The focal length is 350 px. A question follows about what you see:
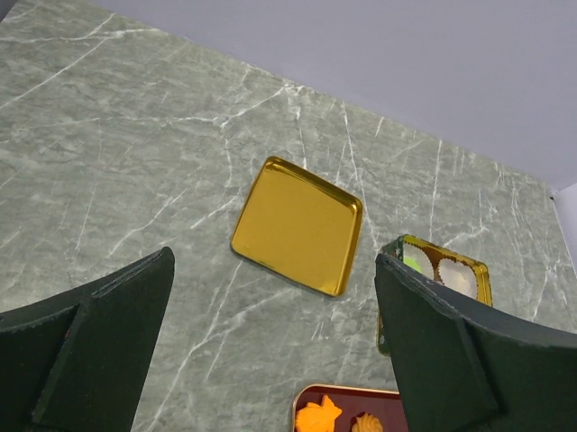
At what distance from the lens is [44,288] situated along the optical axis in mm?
368

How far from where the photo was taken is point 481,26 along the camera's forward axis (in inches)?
21.54

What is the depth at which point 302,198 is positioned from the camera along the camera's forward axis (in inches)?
21.45

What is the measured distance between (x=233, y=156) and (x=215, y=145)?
1.22 inches

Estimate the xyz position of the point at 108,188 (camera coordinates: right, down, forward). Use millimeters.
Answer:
(-223, -37, 439)

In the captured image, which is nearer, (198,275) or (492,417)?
(492,417)

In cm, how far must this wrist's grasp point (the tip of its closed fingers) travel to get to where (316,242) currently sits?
37.6

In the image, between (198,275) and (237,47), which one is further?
(237,47)

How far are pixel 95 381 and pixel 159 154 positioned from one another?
0.436 m

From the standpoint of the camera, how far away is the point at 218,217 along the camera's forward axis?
18.89 inches

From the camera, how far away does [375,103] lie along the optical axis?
696 millimetres

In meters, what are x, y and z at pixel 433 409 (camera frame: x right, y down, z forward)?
(0.037, 0.049, 0.090)

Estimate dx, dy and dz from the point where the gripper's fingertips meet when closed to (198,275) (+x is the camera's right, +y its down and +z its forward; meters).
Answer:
(-0.103, 0.054, 0.287)

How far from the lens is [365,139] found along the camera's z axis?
662 mm

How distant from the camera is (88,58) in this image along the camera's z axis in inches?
19.99

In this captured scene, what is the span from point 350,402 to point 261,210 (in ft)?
0.911

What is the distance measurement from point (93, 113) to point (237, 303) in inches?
12.61

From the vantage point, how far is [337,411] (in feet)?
1.367

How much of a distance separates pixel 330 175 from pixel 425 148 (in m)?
0.258

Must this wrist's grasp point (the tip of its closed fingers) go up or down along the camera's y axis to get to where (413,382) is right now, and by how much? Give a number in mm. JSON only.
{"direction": "down", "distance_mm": 31}

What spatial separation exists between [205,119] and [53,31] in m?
0.245

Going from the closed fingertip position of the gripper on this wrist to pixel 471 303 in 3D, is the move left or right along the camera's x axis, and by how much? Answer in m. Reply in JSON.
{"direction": "right", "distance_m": 0.054}

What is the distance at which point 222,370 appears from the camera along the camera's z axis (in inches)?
15.80

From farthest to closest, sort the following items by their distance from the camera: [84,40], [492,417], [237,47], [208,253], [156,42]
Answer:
1. [237,47]
2. [156,42]
3. [84,40]
4. [208,253]
5. [492,417]

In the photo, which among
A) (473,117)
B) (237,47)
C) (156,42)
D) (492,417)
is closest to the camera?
(492,417)

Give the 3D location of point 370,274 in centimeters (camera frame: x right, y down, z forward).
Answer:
(12.8, 8.5, 53.8)

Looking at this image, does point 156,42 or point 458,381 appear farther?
point 156,42
